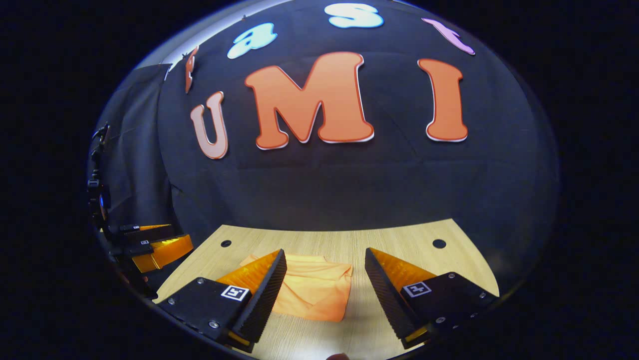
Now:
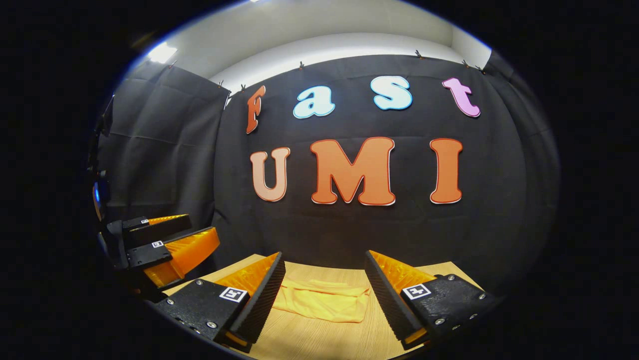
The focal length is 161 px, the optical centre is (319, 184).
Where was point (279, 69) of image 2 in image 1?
[221, 28]
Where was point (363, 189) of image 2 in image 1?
[323, 120]
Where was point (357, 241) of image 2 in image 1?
[328, 195]
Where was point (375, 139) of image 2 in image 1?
[333, 55]
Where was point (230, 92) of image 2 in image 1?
[172, 64]
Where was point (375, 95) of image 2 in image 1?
[331, 17]
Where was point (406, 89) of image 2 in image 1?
[374, 13]
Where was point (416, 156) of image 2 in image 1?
[398, 74]
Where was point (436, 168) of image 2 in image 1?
[430, 93]
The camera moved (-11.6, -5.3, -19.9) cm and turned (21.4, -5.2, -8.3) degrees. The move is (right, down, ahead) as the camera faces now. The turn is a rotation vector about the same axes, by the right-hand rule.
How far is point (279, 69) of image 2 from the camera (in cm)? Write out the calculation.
Same point in image 1: (221, 28)
Lens distortion: too large to triangulate
Depth by eye ≈ 86.7 cm
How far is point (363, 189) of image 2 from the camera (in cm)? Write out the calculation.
Same point in image 1: (323, 120)
Lens distortion: too large to triangulate
Depth by eye ≈ 67.9 cm
